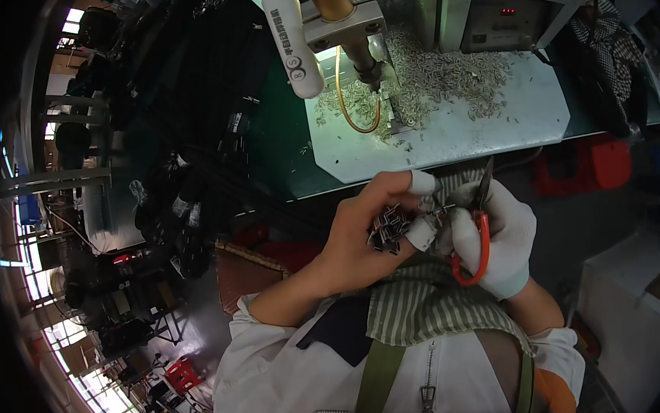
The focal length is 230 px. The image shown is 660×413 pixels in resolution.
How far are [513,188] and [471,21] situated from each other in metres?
1.041

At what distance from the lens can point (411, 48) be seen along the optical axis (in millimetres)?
253

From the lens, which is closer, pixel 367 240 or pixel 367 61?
pixel 367 61

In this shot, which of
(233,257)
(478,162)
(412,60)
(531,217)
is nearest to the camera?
(531,217)

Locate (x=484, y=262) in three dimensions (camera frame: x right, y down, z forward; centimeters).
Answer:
(11.9, 4.5, 14.9)

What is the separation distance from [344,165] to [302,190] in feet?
0.261

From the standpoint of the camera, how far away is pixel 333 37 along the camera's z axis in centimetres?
9.1

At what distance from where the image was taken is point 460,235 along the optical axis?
0.513 feet

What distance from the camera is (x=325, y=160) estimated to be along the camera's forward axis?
0.318 m

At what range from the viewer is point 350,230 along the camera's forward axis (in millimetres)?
179

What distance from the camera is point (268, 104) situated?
342mm

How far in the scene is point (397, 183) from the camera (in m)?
0.161

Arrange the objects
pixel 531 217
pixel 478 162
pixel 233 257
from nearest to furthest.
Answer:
pixel 531 217, pixel 478 162, pixel 233 257

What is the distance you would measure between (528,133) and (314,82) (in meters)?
0.278

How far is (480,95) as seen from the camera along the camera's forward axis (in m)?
0.231

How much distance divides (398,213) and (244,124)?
296mm

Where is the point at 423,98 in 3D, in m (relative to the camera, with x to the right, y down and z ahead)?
(0.118, -0.140, 0.261)

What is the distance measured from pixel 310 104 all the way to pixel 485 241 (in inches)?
11.24

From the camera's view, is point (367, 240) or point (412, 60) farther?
point (412, 60)

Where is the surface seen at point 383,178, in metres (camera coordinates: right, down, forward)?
(0.038, -0.020, 0.165)

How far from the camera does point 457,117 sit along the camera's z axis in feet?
0.820

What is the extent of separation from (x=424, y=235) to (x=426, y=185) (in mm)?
42
